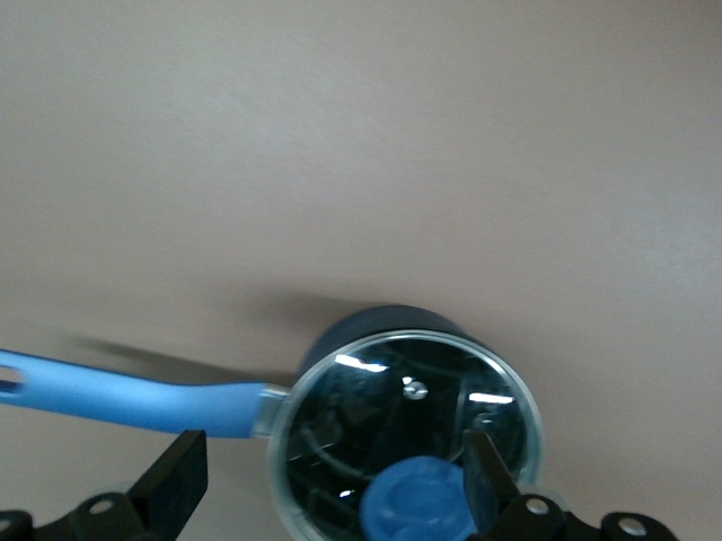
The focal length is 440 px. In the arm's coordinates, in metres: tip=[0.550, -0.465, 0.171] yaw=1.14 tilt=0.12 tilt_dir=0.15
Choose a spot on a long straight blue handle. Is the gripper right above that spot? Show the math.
Long straight blue handle: at (125, 395)
Spot straight below the gripper: (335, 350)
Offset right in the image ≈ -0.124 m
Offset up in the image ≈ -0.022 m
Image right, in the arm's axes = (cos(yaw), sin(yaw)) = (cos(1.14), sin(1.14)) = (0.418, 0.909)
Image up, in the arm's axes = (-sin(yaw), cos(yaw)) = (-0.909, 0.418)
Move = offset right · image right + offset up · image up = -0.124 · (0.418, 0.909) + (-0.022) · (-0.909, 0.418) = (-0.032, -0.122) m
New position = tip + move = (0.550, -0.465) + (-0.032, -0.122) = (0.518, -0.587) m
Length of the move = √((-0.032)² + (-0.122)²) = 0.126 m
Lined up (within 0.02 m)? 0.126 ≥ 0.02, so no
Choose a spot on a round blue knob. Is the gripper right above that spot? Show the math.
Round blue knob: at (415, 504)
Spot straight below the gripper: (335, 350)
Offset right in the image ≈ 0.037 m
Offset up in the image ≈ -0.063 m
Image right, in the arm's axes = (cos(yaw), sin(yaw)) = (cos(1.14), sin(1.14)) = (0.418, 0.909)
Image up, in the arm's axes = (-sin(yaw), cos(yaw)) = (-0.909, 0.418)
Move = offset right · image right + offset up · image up = 0.037 · (0.418, 0.909) + (-0.063) · (-0.909, 0.418) = (0.073, 0.007) m
New position = tip + move = (0.550, -0.465) + (0.073, 0.007) = (0.623, -0.458) m
Length of the move = √(0.073² + 0.007²) = 0.073 m
Lined up (within 0.02 m)? 0.073 ≥ 0.02, so no
